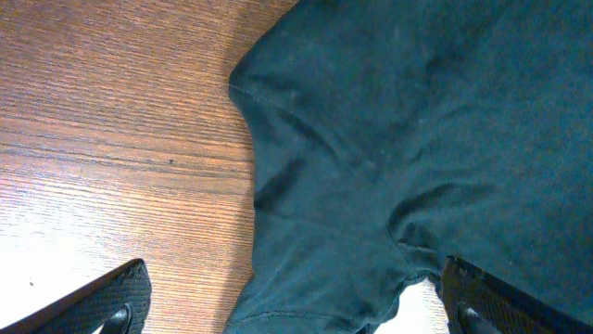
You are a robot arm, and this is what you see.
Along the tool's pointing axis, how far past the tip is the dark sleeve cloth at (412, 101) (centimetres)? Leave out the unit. 11.4
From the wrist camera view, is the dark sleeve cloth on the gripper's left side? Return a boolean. False
